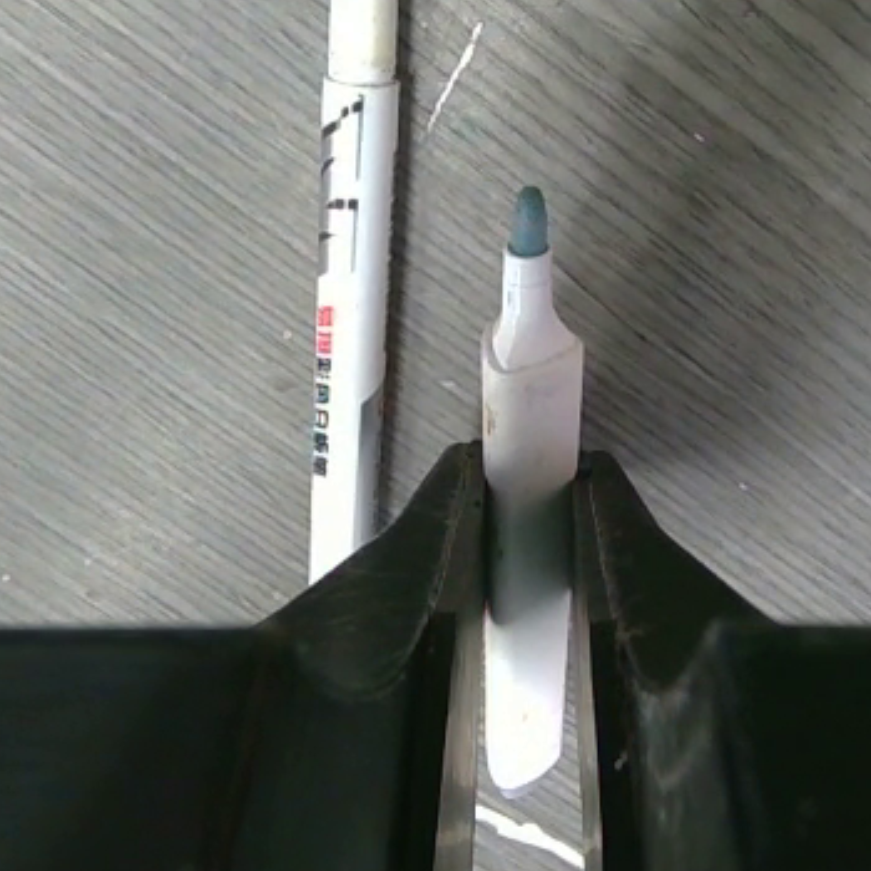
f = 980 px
**How far does the camera sit from the white plastic marker barrel at (x=533, y=359) (inches)? Answer in a sentence.**
The distance from the camera to the white plastic marker barrel at (x=533, y=359) is 4.6 in.

**Edge to edge, how wide is the white plastic marker barrel at (x=533, y=359) (inches)? Answer in a sentence.**
The real width of the white plastic marker barrel at (x=533, y=359) is roughly 0.4 in.

